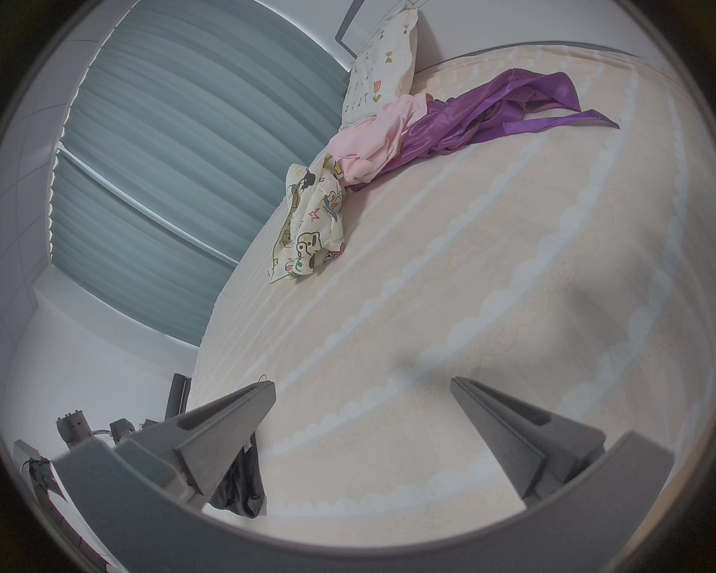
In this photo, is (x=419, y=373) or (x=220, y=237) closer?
(x=419, y=373)

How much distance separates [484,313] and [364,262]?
14.7 cm

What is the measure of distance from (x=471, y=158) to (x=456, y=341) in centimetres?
20.6

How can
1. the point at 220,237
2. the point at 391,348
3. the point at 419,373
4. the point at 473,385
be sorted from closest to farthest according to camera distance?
1. the point at 473,385
2. the point at 419,373
3. the point at 391,348
4. the point at 220,237

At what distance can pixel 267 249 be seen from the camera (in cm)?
67.5

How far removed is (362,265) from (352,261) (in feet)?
0.073

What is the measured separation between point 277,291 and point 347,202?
0.233 metres

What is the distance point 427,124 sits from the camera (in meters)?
0.195

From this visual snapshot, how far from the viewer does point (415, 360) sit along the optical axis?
0.134m

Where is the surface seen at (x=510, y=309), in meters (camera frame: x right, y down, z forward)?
(0.096, 0.014, 0.101)

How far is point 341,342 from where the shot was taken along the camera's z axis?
196 mm

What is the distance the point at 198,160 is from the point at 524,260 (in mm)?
1803

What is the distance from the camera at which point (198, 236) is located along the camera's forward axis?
1347mm

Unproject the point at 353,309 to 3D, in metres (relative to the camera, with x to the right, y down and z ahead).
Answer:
(-0.004, 0.023, 0.206)

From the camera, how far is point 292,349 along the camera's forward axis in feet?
0.837

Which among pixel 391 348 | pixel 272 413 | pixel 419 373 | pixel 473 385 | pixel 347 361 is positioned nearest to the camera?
pixel 473 385

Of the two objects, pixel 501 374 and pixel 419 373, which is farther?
pixel 419 373

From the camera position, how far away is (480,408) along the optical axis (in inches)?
2.45

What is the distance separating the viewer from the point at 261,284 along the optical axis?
51.7 cm

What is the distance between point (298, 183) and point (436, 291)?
309 mm

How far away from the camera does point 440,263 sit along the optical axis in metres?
0.156

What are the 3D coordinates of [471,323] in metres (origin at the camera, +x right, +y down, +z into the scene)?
(0.076, 0.024, 0.117)

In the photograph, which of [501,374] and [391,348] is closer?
[501,374]
